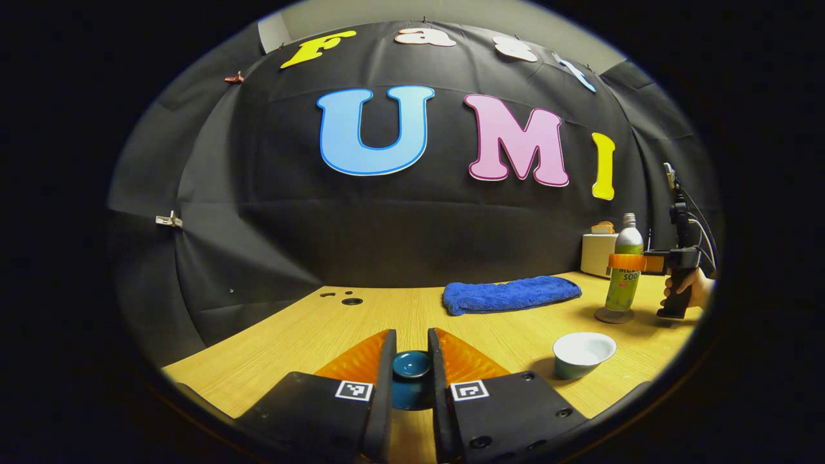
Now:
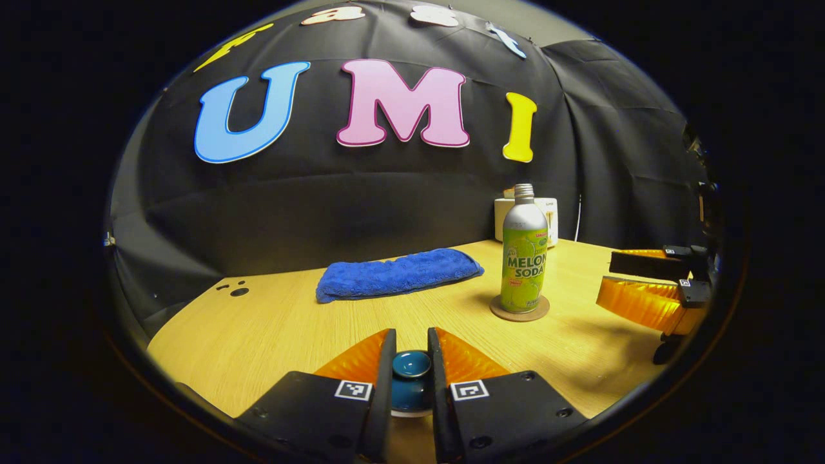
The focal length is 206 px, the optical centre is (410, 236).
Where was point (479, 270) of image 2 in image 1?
[580, 293]
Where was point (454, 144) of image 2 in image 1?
[557, 183]
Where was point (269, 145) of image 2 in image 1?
[408, 167]
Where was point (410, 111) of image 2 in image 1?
[525, 151]
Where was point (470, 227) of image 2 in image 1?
[561, 259]
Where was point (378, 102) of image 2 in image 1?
[500, 140]
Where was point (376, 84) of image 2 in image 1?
[496, 122]
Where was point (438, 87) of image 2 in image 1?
[543, 129]
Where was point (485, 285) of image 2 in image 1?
[585, 304]
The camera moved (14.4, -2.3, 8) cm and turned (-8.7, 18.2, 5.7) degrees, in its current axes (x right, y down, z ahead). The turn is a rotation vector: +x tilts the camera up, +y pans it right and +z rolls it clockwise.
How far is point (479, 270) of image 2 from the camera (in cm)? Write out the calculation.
In image 1: (580, 293)
Lens distortion: too large to triangulate
Depth by eye ~ 42.4 cm
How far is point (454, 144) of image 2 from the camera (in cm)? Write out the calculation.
In image 1: (557, 183)
Lens distortion: too large to triangulate
Depth by eye ~ 52.6 cm
